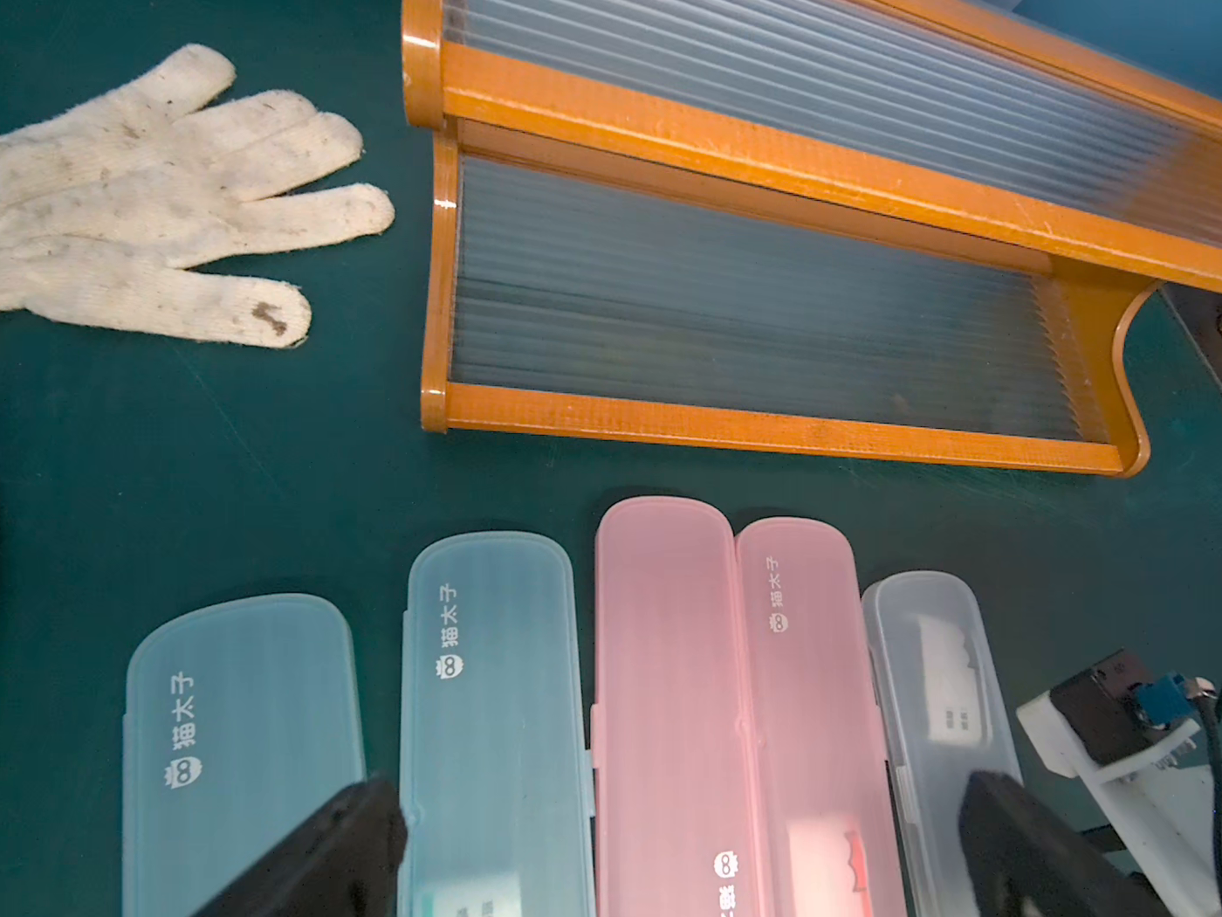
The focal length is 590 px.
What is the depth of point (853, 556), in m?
0.341
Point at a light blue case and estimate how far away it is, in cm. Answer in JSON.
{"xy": [497, 765], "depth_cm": 24.7}
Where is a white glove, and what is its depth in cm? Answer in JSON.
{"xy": [72, 223], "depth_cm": 26.7}
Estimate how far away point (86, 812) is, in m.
0.210
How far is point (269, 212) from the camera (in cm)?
30.3
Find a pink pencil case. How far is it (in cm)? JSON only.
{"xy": [747, 834], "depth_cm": 27.0}
